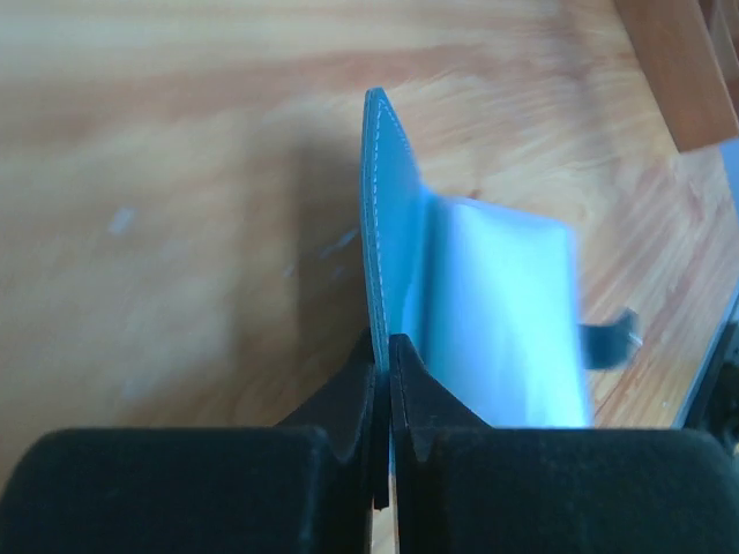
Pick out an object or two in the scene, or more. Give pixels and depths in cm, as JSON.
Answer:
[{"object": "card holder", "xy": [383, 231], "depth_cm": 12.9}]

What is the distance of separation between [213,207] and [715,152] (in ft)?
2.00

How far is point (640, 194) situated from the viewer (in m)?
0.36

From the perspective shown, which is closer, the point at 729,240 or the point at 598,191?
the point at 598,191

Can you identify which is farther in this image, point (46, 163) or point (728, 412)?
point (728, 412)

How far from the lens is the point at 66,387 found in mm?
111

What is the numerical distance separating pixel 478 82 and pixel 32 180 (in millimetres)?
194

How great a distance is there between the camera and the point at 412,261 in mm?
171

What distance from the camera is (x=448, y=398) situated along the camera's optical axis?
0.09m

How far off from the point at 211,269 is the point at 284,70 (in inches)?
2.83

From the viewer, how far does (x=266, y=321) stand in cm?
14.6

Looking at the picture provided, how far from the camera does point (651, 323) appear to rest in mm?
340

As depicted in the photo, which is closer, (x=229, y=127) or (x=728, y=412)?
(x=229, y=127)

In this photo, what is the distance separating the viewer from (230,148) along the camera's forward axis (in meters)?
0.15

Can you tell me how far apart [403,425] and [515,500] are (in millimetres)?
52

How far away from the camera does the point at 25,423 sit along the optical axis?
106 mm

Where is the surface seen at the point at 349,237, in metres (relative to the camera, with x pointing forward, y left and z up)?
(0.171, 0.007, 0.014)

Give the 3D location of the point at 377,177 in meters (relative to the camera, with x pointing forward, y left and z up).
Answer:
(0.127, -0.002, 0.025)
